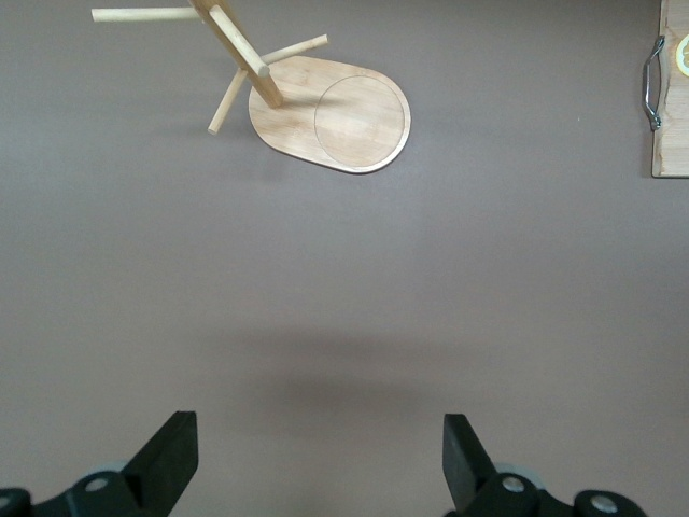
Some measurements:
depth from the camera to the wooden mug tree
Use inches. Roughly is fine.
22 inches
